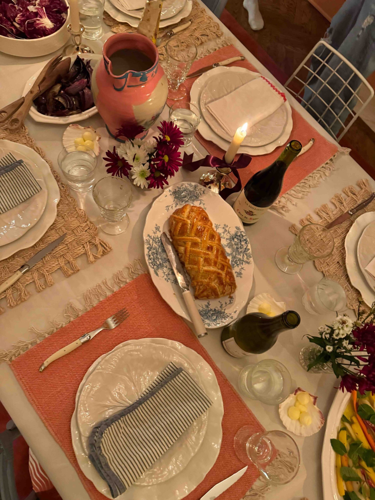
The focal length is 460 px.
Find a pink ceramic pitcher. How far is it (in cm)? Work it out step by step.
Location: (129, 89)
Endpoints: (129, 33), (129, 138)
Size in pixels = 138 - 33 = 105 px
Actual size ≈ 21.4 cm
Depth = focal length * actual size / size in pixels = 460 * 21.4 / 105 = 93.8 cm
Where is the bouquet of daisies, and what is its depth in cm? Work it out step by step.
Location: (148, 157)
Endpoints: (108, 172), (182, 144)
Size in pixels = sqrt((182 - 108)^2 + (172 - 144)^2) = 79 px
Actual size ≈ 16.9 cm
Depth = focal length * actual size / size in pixels = 460 * 16.9 / 79 = 98.4 cm
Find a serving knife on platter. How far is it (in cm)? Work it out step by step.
Location: (183, 286)
Endpoints: (163, 232), (203, 336)
Size in pixels = sqrt((203 - 163)^2 + (336 - 232)^2) = 111 px
Actual size ≈ 22.8 cm
Depth = focal length * actual size / size in pixels = 460 * 22.8 / 111 = 94.5 cm
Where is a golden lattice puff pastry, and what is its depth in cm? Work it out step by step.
Location: (201, 253)
Endpoints: (181, 207), (221, 296)
Size in pixels = sqrt((221 - 181)^2 + (296 - 207)^2) = 98 px
Actual size ≈ 20.3 cm
Depth = focal length * actual size / size in pixels = 460 * 20.3 / 98 = 95.3 cm
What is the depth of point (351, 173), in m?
1.226
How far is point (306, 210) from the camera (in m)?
1.150
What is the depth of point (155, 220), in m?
1.010
